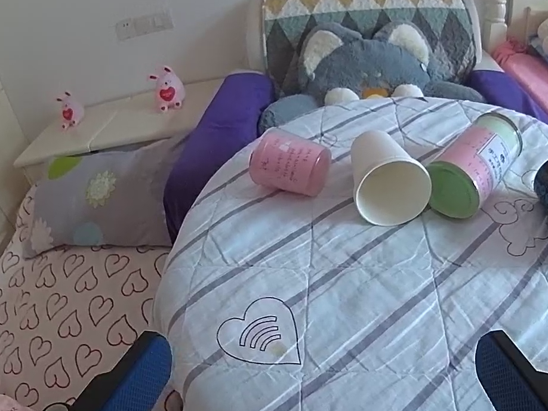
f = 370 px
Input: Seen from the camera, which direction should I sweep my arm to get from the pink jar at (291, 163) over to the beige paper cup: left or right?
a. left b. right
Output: b
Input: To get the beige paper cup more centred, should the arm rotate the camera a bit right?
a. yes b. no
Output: a
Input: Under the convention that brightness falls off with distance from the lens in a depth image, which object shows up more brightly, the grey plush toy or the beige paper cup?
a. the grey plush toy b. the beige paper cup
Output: b
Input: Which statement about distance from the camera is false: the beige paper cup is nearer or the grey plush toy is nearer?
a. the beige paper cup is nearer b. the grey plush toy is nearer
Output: b
